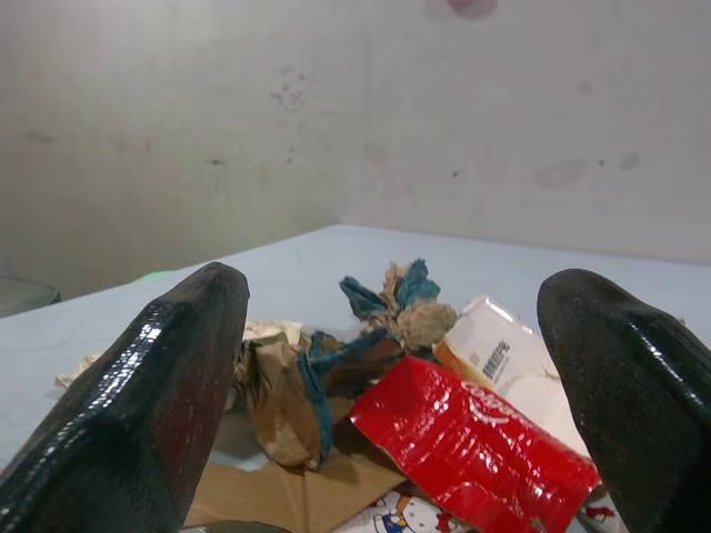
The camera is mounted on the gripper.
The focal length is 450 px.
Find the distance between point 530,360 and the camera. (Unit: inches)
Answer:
Point 530,360 sits about 12.8 inches away.
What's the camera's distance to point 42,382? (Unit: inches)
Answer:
Close to 12.1 inches.
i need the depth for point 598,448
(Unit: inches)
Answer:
Somewhere near 3.1 inches.
